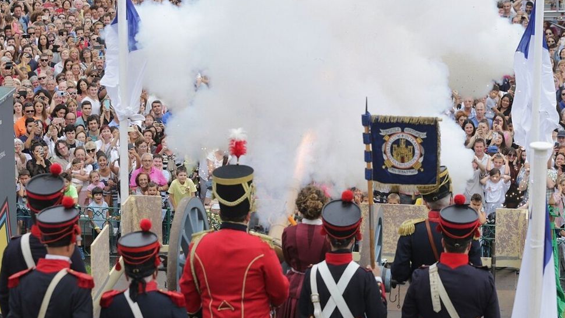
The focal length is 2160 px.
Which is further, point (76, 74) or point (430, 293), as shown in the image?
point (76, 74)

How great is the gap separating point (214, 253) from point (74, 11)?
92.6ft

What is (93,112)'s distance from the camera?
3247cm

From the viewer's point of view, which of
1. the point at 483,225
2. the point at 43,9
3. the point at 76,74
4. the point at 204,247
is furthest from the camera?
the point at 43,9

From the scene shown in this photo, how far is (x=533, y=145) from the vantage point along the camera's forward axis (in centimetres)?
1408

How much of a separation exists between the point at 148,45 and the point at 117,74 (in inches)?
18.6

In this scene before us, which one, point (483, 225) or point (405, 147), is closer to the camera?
point (405, 147)

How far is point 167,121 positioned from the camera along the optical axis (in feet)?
94.2

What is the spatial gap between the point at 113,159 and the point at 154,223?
21.7 feet

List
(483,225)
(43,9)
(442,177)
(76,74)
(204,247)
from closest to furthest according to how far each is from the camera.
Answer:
1. (204,247)
2. (442,177)
3. (483,225)
4. (76,74)
5. (43,9)

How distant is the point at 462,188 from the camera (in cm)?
2387

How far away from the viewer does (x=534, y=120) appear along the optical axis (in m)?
21.2

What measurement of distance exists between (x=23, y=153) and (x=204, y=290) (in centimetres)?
1442

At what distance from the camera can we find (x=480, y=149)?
89.2ft

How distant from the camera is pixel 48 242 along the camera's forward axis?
13.6m

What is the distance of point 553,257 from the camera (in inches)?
659

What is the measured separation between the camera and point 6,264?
14.8m

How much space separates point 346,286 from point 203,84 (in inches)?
327

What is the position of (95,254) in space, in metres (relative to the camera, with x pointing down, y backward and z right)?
(0.89, -20.15, -1.74)

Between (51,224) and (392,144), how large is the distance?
365cm

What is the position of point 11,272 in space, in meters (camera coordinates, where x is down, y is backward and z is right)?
(0.78, -14.81, -1.86)

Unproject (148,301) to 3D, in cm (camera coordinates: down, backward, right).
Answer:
(89, -1348, -83)
